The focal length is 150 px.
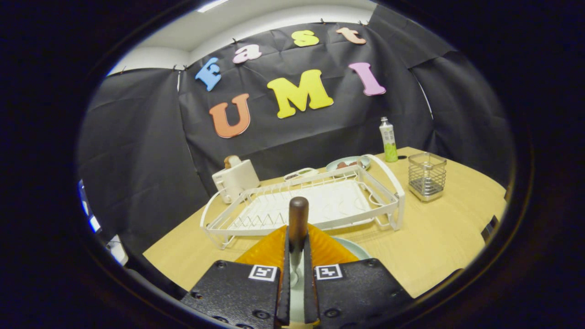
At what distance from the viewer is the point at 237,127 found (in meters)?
0.876

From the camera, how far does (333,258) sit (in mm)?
81

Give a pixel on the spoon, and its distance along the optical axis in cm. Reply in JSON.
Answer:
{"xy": [298, 218], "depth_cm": 10.1}

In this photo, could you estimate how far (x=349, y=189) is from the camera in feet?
1.411

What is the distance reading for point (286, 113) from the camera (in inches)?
32.68

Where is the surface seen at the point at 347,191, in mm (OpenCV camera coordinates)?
(152, 82, 418)

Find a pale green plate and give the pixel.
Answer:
[355,249]

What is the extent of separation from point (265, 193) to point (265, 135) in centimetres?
45.1

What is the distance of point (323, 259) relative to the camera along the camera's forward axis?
3.16 inches

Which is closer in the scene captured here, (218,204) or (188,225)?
(188,225)

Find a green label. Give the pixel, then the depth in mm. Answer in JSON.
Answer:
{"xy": [388, 139], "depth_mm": 515}

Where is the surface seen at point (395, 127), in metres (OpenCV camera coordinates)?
(0.628, -0.294, 0.754)

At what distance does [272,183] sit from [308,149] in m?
0.314

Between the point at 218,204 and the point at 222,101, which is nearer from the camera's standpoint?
the point at 218,204

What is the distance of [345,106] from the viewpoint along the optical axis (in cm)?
77.7

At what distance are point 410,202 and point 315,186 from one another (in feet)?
1.111

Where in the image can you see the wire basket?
(426, 175)

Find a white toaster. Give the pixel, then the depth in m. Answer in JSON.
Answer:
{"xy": [236, 180], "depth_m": 0.571}

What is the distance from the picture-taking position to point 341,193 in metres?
0.424

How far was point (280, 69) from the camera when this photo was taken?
75.3 centimetres

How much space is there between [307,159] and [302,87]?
0.515 m

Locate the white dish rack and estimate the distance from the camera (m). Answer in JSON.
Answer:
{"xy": [320, 208], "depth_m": 0.381}

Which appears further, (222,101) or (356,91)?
(222,101)
